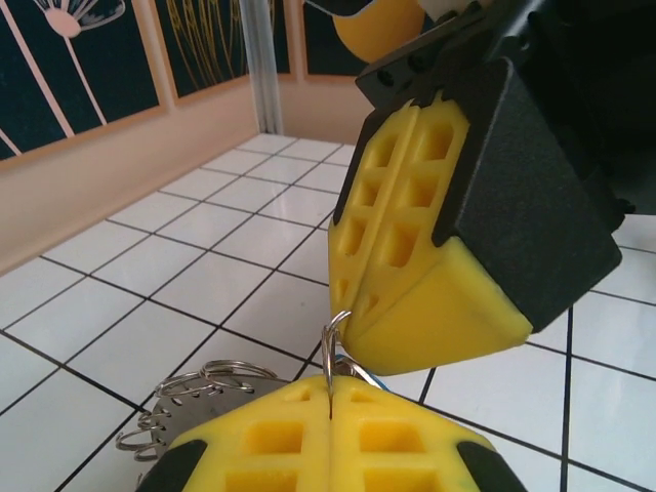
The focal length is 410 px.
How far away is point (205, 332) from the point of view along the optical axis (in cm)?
38.8

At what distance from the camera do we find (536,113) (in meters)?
0.081

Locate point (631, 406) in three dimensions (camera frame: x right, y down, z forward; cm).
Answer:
(22.9, 11.8, 30.1)

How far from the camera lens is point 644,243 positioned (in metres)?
0.470

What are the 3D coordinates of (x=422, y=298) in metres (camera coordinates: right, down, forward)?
(0.020, 0.010, 0.084)

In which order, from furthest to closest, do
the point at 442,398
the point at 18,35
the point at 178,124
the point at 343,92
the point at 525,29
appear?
the point at 343,92
the point at 178,124
the point at 18,35
the point at 442,398
the point at 525,29

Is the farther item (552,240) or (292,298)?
(292,298)

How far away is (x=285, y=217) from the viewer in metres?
0.564

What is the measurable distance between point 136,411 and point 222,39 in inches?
27.41

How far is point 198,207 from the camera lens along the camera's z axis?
0.604 metres

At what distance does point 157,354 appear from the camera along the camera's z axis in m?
0.369

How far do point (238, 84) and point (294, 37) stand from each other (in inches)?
5.83

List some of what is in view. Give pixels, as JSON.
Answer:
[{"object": "small wire ring", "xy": [331, 354]}]

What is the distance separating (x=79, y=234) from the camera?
0.555 meters

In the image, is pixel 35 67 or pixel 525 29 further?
pixel 35 67

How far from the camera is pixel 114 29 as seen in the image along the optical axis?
1.906 ft

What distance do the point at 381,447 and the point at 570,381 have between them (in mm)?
317

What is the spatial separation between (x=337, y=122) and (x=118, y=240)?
1.681 ft
